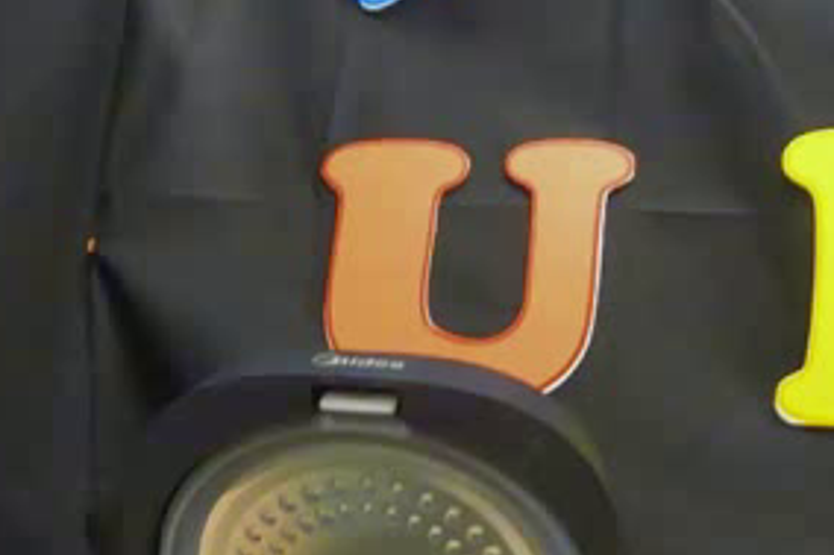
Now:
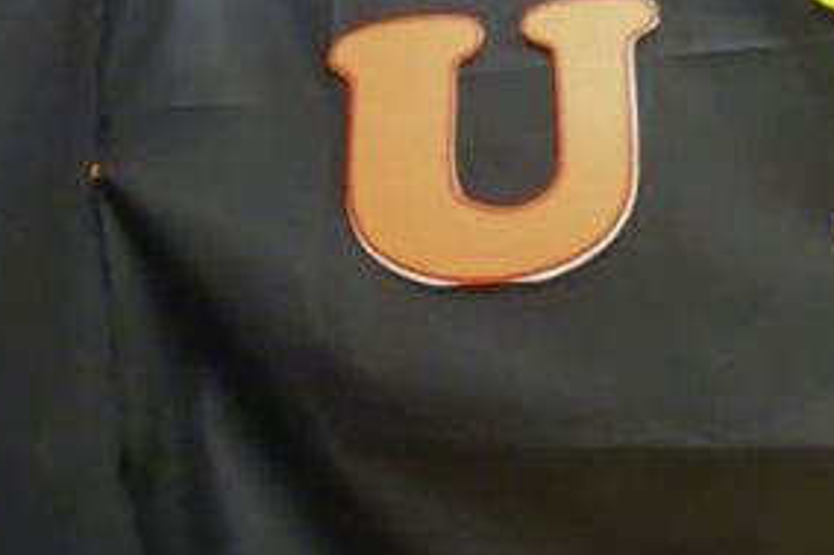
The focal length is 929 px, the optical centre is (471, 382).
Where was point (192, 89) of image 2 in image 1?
[190, 179]
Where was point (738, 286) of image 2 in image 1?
[671, 436]
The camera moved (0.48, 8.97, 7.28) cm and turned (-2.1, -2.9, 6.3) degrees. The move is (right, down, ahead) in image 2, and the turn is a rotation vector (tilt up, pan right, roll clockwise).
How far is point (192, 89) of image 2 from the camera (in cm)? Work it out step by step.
Match in image 1: (190, 179)
Lens distortion: too large to triangulate
Depth by eye ≈ 86.9 cm
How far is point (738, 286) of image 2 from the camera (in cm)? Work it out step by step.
Match in image 1: (671, 436)
Lens distortion: too large to triangulate
Depth by eye ≈ 72.7 cm
